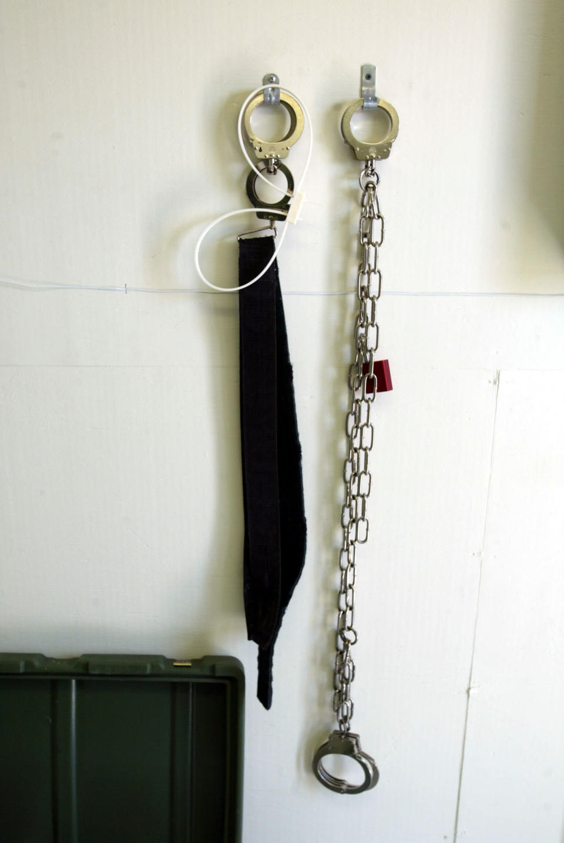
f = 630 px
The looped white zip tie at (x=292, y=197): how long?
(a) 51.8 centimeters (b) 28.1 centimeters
b
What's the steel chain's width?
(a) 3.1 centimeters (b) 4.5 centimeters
a
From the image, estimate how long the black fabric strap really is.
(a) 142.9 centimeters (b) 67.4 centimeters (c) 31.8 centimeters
b
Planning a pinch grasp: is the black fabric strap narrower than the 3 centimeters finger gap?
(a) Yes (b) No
b
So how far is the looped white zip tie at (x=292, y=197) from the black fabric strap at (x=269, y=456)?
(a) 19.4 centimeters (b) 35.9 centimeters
b
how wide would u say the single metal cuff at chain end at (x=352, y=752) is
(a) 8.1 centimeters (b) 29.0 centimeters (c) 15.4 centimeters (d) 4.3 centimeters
a
